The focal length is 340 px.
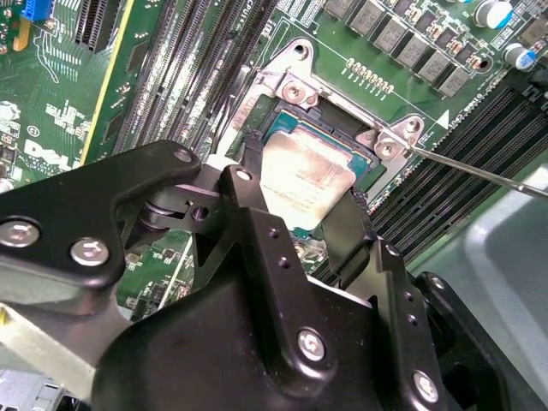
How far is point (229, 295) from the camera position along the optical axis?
7.1 centimetres

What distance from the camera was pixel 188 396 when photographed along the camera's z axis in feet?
0.167

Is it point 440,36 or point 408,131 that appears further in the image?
point 408,131

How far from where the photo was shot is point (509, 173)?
15.1 centimetres

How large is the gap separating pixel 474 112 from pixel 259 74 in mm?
89

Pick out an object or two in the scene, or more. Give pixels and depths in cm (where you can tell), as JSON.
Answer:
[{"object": "thin wire locking lever", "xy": [479, 170]}, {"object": "cpu", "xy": [305, 170], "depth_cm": 14.4}]

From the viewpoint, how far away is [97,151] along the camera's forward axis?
12.6cm

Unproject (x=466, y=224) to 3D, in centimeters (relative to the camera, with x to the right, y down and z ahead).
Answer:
(9.8, 1.1, 17.1)

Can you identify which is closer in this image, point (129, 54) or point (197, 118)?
point (129, 54)

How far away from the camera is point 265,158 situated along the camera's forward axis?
141 millimetres

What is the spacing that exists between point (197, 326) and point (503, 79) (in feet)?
0.464

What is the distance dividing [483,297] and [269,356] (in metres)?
0.132

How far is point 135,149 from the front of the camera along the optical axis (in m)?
0.095

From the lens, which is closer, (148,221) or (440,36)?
(148,221)

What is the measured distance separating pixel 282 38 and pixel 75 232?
0.318 ft

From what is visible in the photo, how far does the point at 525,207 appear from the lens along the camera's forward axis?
0.509ft

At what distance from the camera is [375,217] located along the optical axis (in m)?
0.169

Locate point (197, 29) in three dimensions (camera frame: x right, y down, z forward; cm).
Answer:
(-2.7, -6.2, 12.0)
